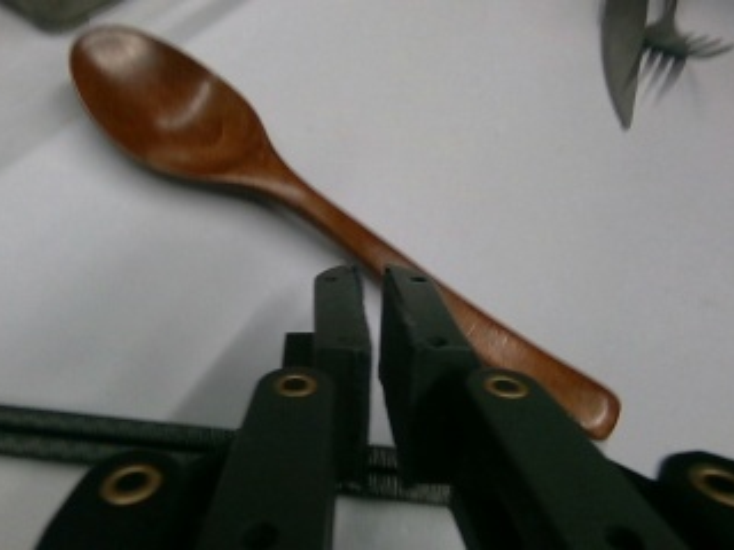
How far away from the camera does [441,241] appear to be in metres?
0.16

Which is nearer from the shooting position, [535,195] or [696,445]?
[696,445]

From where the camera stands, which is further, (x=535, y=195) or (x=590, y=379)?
(x=535, y=195)

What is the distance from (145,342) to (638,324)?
14.6 centimetres

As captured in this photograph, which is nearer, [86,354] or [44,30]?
[86,354]

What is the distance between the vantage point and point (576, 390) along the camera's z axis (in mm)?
135

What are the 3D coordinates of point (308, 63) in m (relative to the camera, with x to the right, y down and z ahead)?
(-0.023, -0.082, 0.192)

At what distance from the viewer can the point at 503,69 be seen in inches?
8.51

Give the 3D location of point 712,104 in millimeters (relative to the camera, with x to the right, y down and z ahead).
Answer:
(155, -77, 236)

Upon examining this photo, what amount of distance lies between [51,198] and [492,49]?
18.6 centimetres

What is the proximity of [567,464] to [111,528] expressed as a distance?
1.90 inches

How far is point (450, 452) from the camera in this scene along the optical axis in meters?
0.07

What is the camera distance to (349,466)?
0.08 m

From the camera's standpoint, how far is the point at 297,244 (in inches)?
5.83

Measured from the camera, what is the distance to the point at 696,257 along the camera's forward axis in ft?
0.60

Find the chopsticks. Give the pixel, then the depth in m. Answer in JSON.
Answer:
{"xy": [12, 418], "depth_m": 0.106}

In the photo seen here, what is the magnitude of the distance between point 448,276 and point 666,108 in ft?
0.48

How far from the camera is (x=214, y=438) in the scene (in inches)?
4.11
